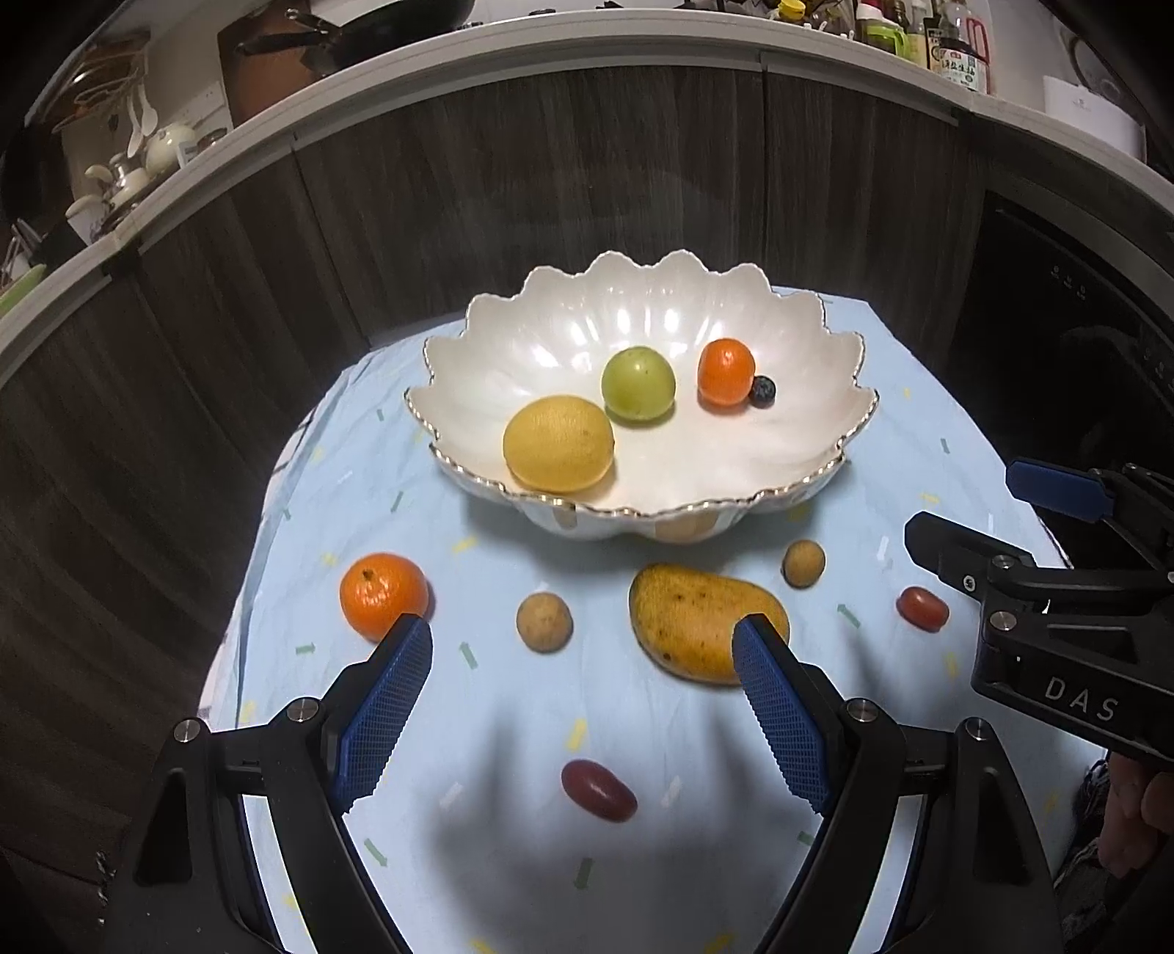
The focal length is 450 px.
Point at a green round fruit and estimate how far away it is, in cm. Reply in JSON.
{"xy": [637, 382], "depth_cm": 26.7}
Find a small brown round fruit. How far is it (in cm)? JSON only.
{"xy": [544, 617], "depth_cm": 19.6}
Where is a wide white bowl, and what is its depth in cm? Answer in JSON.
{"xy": [682, 478], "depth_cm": 25.7}
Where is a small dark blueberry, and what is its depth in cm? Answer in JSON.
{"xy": [764, 389], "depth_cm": 28.1}
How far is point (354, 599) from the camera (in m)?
0.195
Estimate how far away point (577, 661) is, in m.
0.200
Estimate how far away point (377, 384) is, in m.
0.377
